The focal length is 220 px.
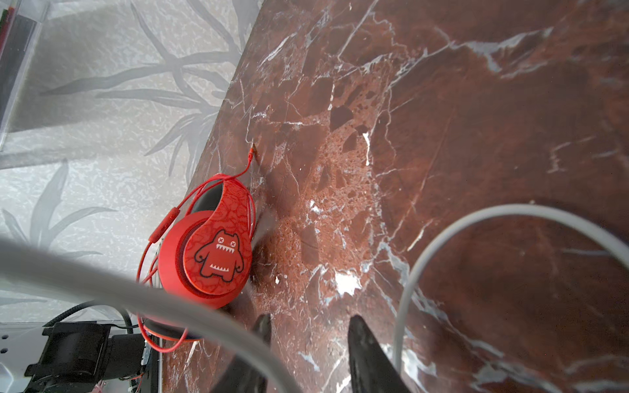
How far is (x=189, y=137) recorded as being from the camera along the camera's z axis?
23.97 inches

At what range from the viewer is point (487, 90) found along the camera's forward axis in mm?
114

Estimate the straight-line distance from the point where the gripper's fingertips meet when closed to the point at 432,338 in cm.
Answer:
6.2

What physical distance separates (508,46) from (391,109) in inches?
2.48

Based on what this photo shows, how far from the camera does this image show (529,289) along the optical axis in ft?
0.278

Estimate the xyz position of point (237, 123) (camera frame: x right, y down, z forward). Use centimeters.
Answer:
(-13.2, -13.2, 42.0)

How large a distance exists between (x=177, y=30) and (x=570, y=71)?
26.45 inches

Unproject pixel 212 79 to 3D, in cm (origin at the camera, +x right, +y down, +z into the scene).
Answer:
(-24.8, -29.3, 58.6)

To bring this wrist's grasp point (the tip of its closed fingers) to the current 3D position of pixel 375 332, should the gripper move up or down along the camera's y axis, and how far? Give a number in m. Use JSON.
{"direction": "down", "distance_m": 0.020}

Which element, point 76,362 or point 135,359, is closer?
point 76,362

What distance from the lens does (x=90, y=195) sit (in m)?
0.551

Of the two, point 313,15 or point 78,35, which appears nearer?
point 313,15

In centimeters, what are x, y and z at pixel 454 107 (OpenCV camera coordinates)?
(8.3, -4.8, 12.5)

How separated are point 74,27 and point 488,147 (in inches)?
28.02

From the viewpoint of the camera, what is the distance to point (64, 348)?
0.323 metres

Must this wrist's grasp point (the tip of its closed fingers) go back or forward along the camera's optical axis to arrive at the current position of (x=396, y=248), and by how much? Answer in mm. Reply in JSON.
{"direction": "forward", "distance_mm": 33}

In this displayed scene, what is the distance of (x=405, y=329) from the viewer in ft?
0.370

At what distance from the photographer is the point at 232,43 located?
57.9 cm

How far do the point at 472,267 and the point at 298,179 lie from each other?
6.03 inches

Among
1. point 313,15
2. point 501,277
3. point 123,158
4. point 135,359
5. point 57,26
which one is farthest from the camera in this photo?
point 123,158

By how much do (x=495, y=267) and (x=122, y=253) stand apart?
820mm

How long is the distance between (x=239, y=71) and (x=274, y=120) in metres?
0.299

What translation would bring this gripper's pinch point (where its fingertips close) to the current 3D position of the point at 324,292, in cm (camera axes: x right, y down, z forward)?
(1.4, 1.3, 6.4)

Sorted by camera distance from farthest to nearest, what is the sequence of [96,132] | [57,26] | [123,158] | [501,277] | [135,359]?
1. [123,158]
2. [96,132]
3. [57,26]
4. [135,359]
5. [501,277]

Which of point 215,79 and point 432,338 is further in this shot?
point 215,79

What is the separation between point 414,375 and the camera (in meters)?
0.104

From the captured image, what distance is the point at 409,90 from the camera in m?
0.150
